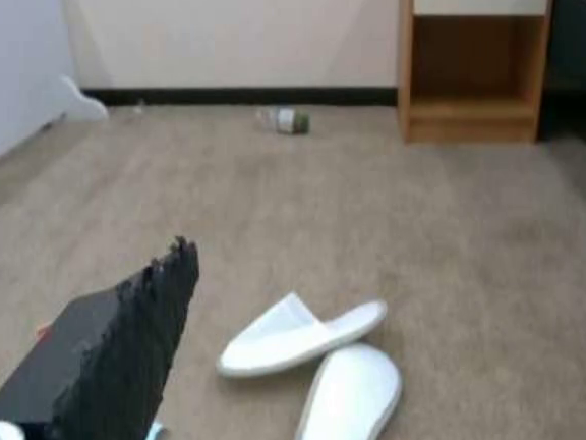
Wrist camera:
the spot at (199, 48) camera distance:
1.770 metres
measured depth of the spot at (68, 280):
1.003 metres
the spot at (558, 402) z-depth:
0.656 metres
the spot at (163, 67) distance to camera:
1.807 metres
sensor-to-spot at (189, 193) distance:
1.271 metres
the spot at (272, 339) camera range:
0.726 metres
